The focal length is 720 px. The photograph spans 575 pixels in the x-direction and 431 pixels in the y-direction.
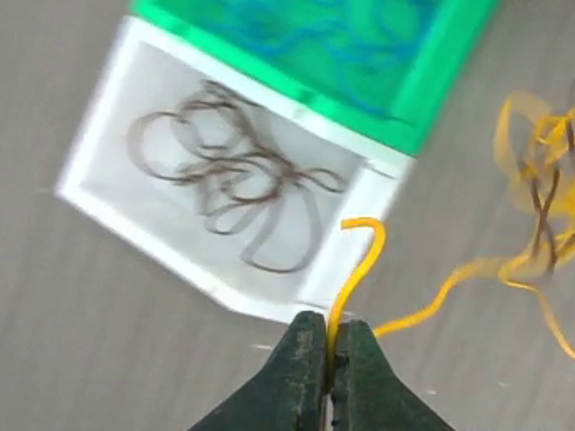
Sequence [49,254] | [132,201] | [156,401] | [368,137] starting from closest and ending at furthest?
1. [368,137]
2. [132,201]
3. [156,401]
4. [49,254]

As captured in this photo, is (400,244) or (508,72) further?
(400,244)

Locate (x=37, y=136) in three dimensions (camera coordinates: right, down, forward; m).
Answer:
(-0.189, -0.060, 0.566)

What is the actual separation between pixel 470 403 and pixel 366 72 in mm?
216

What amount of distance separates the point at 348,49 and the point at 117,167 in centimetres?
16.7

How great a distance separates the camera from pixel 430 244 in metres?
0.446

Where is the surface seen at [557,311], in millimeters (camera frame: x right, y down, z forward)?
(160, 57, 416)

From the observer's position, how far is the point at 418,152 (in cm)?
41.7

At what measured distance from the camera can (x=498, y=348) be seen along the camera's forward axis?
43.1 centimetres

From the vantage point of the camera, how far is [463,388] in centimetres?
44.0

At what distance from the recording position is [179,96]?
48.4 centimetres

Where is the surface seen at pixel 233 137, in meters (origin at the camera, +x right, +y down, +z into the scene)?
(-0.035, -0.051, 0.488)

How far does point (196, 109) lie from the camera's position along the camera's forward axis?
0.489m

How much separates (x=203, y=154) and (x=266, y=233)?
0.223 ft

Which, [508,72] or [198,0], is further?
[198,0]

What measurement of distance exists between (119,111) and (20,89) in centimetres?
15.7

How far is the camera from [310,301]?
434 millimetres

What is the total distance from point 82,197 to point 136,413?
0.587ft

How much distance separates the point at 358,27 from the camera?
0.457m

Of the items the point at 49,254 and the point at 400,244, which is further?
the point at 49,254

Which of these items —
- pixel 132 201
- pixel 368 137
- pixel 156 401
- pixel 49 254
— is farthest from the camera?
pixel 49 254

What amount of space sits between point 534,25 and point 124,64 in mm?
242

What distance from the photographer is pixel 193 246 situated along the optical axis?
0.447m
